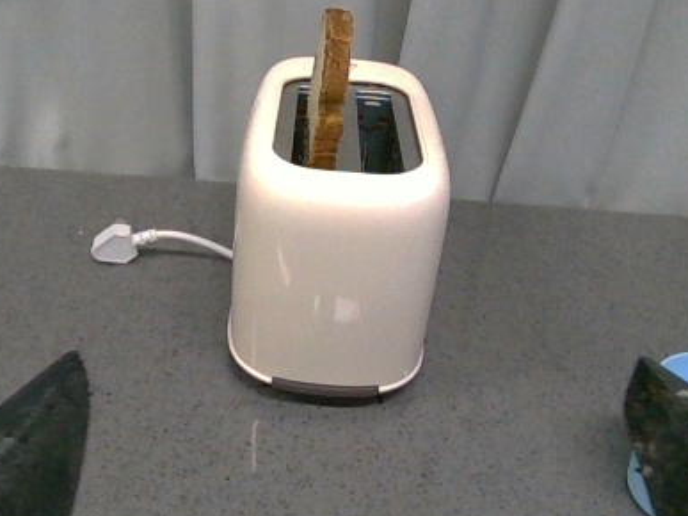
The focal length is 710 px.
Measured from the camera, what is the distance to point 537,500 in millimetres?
434

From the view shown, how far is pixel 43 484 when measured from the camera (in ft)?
0.268

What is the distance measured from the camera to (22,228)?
61.9 cm

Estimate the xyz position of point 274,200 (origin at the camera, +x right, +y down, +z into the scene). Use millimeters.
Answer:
(-39, -32, 397)

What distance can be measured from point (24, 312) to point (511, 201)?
0.472 m

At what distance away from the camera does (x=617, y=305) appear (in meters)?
0.615

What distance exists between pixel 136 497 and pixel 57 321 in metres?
0.177

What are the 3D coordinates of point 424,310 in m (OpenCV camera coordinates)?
(0.050, 0.033, 0.456)

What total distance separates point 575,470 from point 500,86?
36.3 cm

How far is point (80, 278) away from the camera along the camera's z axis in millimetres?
565

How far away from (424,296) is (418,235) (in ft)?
0.166

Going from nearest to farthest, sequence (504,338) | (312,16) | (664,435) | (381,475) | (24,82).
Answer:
(664,435)
(381,475)
(504,338)
(312,16)
(24,82)

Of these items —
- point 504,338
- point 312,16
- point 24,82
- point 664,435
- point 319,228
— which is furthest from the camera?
point 24,82

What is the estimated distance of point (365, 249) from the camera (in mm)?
407

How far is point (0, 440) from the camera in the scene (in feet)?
0.248

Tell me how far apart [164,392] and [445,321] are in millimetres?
227

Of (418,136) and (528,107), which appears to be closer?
(418,136)

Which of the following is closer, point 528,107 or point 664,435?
point 664,435

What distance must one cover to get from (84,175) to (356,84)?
33.8 centimetres

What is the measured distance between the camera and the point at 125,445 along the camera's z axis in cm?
43.1

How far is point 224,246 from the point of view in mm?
624

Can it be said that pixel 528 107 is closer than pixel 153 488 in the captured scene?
No

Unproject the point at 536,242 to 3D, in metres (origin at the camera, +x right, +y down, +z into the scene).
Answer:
(0.180, -0.015, 0.688)
